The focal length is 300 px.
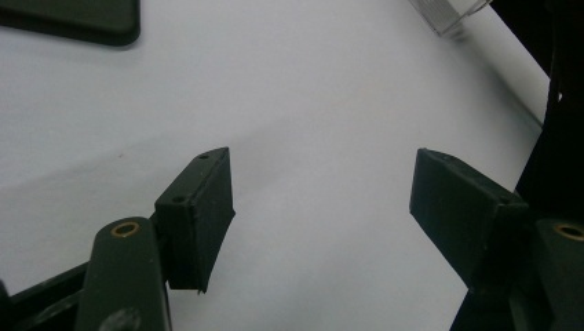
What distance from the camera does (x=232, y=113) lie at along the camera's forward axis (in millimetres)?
173

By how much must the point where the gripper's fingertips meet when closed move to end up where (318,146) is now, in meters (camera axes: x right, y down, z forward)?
(0.007, -0.014, 0.083)

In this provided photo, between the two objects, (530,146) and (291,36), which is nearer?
(291,36)

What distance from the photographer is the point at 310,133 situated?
196 millimetres

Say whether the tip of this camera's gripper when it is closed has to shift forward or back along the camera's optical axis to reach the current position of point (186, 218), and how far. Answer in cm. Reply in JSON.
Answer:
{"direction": "back", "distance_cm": 4.2}

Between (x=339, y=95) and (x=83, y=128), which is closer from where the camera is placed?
(x=83, y=128)

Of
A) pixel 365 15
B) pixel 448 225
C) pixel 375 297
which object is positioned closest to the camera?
pixel 448 225

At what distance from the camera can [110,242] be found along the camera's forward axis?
6.4cm

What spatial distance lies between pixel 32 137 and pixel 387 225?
7.60 inches

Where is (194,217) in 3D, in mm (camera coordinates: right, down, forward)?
(-23, 12, 70)

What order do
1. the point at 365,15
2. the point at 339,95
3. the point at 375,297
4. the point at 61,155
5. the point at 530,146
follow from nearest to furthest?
the point at 61,155 < the point at 375,297 < the point at 339,95 < the point at 365,15 < the point at 530,146

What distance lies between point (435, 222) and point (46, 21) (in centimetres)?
18.5

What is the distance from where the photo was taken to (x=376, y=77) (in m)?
0.254

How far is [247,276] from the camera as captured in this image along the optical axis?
0.143 metres

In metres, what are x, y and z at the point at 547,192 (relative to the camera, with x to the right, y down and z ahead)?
(0.285, 0.030, 0.330)

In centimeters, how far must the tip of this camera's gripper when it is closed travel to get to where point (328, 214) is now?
7.3

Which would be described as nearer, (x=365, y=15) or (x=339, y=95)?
(x=339, y=95)

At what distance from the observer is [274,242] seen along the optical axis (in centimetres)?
15.6

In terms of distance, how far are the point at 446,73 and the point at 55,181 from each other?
1.127 feet

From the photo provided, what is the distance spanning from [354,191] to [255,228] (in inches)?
2.91

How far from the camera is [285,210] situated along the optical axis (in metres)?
0.166

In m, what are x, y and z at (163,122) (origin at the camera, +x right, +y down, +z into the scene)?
(-0.066, -0.022, 0.152)

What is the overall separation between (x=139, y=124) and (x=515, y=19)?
60.0 cm

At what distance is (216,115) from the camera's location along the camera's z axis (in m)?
0.169

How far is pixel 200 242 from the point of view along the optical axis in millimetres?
74

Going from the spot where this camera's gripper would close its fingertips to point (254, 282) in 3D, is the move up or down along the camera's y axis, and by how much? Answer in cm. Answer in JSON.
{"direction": "down", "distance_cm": 5.4}
